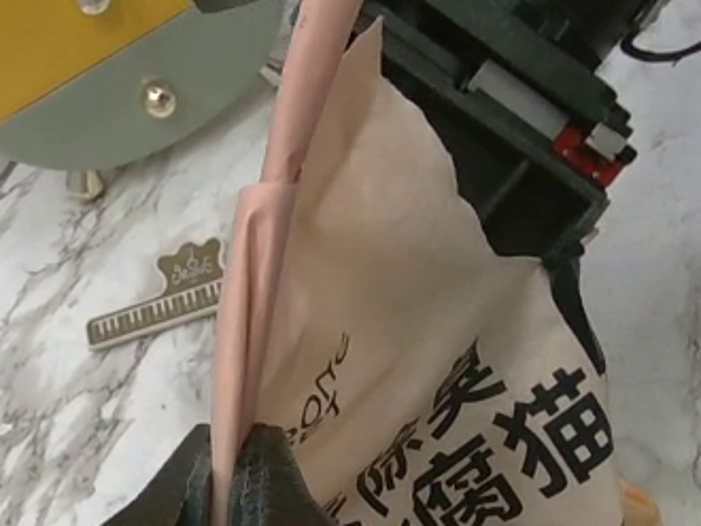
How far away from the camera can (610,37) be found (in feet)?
0.825

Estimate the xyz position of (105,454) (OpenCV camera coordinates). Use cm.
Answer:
(-13.5, 10.5, 44.0)

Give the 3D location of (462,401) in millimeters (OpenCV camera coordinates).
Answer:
(27, 35, 208)

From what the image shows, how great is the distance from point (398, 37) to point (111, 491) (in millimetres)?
299

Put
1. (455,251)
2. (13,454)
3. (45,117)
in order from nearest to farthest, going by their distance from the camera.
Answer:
(455,251) → (13,454) → (45,117)

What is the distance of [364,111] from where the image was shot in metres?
0.169

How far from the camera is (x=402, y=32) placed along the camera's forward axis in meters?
0.230

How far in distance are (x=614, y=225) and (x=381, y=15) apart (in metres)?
0.241

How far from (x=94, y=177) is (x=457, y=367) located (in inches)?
16.53

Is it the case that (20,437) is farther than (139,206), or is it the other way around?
(139,206)

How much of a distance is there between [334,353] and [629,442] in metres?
0.237

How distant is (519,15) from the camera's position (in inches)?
9.37

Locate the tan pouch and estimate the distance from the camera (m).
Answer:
[436,355], 0.195 m

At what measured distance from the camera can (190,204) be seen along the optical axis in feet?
1.771

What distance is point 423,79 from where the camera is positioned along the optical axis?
23.1 centimetres

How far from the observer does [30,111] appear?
1.629 ft

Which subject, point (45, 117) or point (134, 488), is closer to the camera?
point (134, 488)

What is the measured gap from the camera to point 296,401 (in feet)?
0.519
